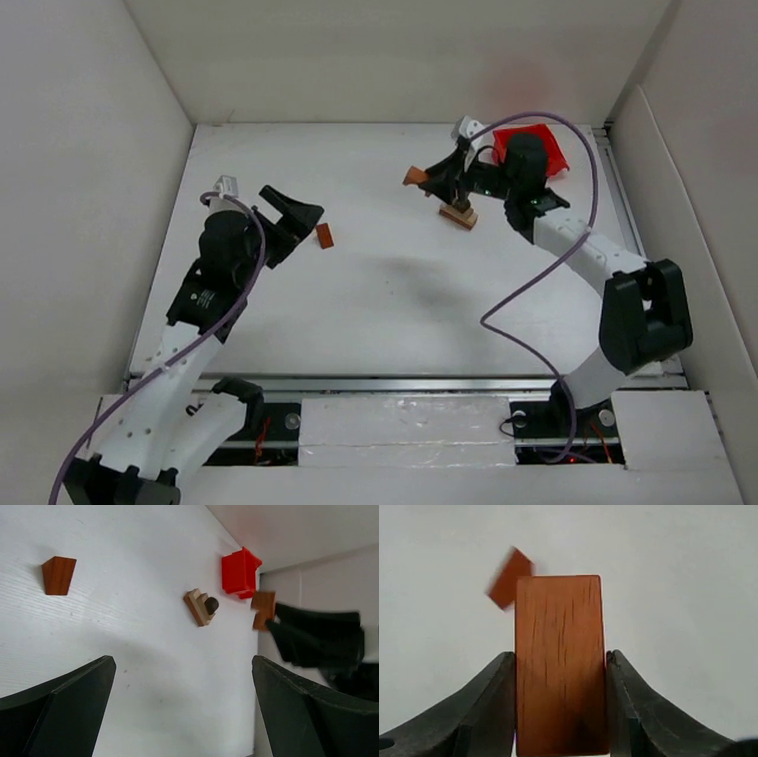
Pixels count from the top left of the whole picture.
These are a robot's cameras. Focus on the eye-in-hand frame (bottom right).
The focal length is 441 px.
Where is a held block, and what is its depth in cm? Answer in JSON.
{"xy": [561, 633], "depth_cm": 14.4}
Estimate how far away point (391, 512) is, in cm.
50.3
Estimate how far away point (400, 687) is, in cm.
38.6
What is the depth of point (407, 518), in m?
0.497
